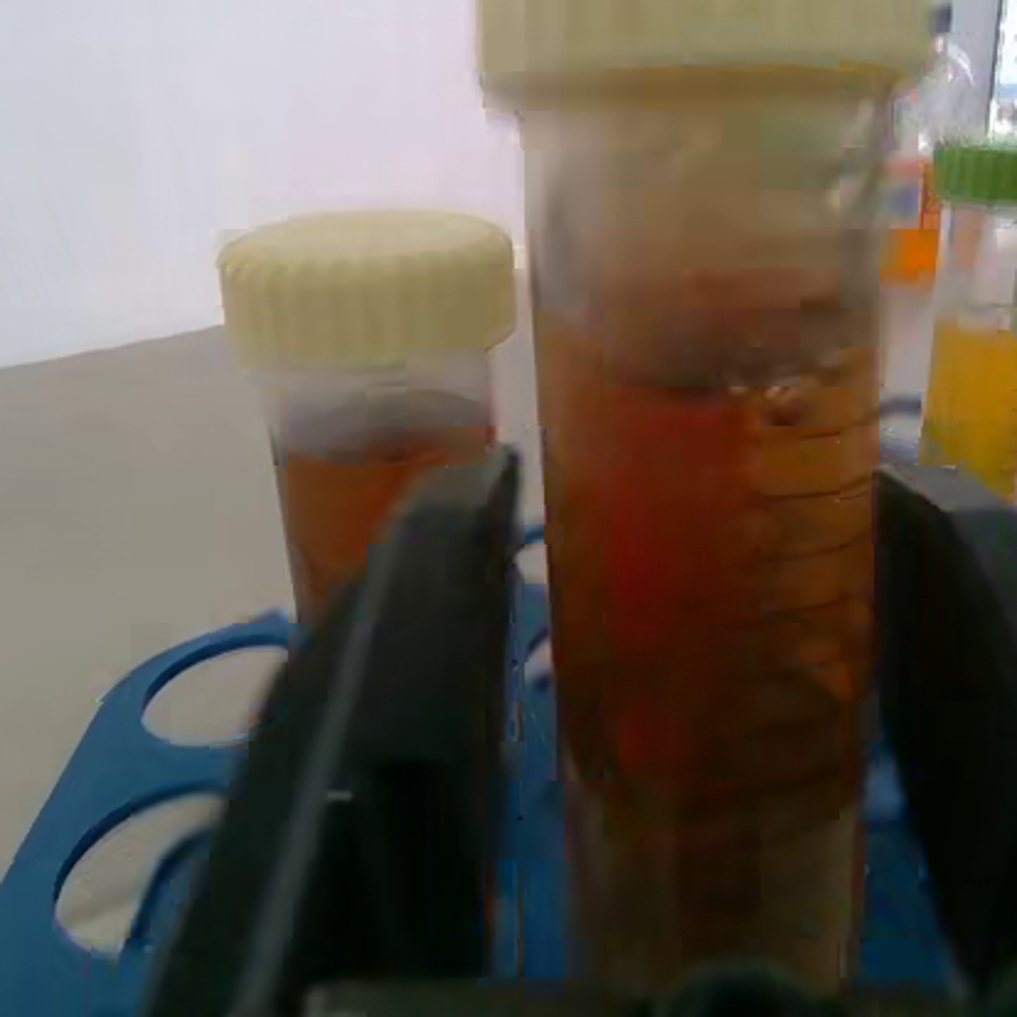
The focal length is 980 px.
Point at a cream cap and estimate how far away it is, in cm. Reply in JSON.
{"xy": [326, 289], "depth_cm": 10.5}
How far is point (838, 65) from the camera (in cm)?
6.6
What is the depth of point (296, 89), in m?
0.581
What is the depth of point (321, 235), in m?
0.120
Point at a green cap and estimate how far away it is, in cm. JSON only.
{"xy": [988, 173], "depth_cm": 19.0}
